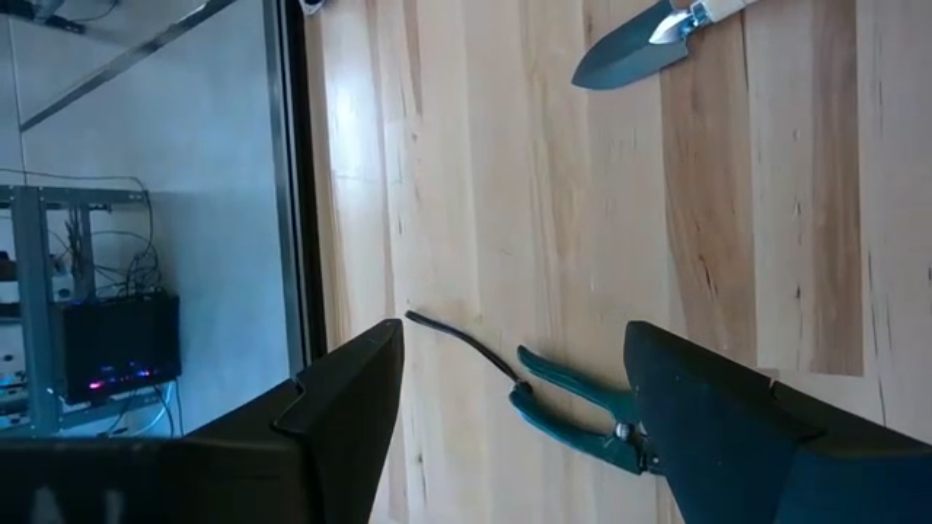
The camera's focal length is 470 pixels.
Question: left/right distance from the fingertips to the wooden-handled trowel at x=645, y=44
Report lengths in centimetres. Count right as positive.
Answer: 9.1

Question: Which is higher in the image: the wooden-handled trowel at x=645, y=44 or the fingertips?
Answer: the wooden-handled trowel at x=645, y=44

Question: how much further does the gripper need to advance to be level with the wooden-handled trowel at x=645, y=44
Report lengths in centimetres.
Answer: 20.2

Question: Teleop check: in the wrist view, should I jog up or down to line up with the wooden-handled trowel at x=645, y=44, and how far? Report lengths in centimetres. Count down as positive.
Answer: -8.3

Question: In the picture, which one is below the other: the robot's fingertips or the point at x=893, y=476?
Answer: the point at x=893, y=476

